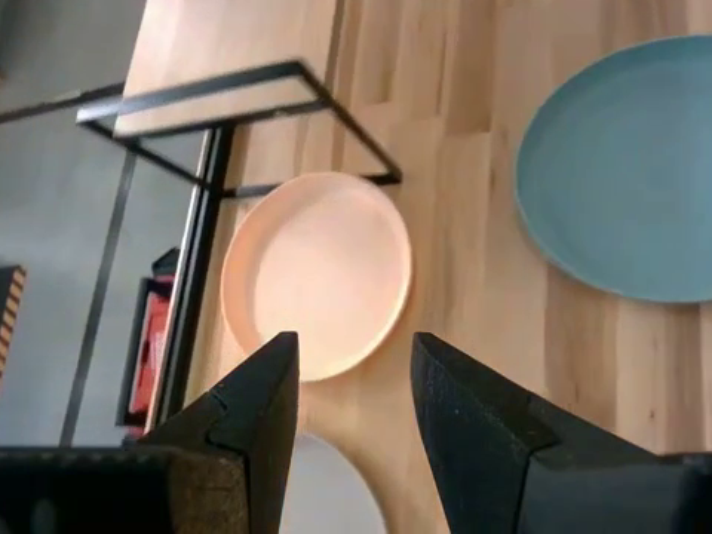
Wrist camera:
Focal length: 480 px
Checking: how far is the pale pink plate at 316,269 from my camera right now?
About 0.438 m
Lateral offset, tool tip to the blue plate at 651,163?
Right by 0.219 m
Tell me whether the pale pink plate at 316,269 sits left of the fingers. Return a boolean.
True
